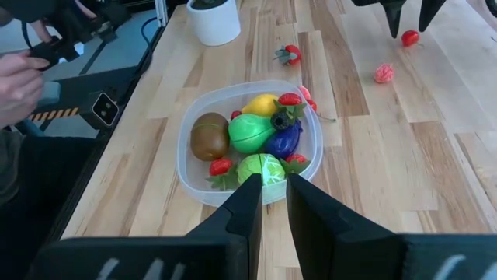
Query: A robot must reject the incorrect claim about distance to the camera. Which does it reject: the leafy red strawberry at (289,54) is nearer or the purple eggplant is nearer?
Result: the leafy red strawberry is nearer
Query: In 'the purple eggplant is ___ the camera than the leafy red strawberry at (289,54)', which phrase, farther from or closer to, would make the sentence right?
Result: closer to
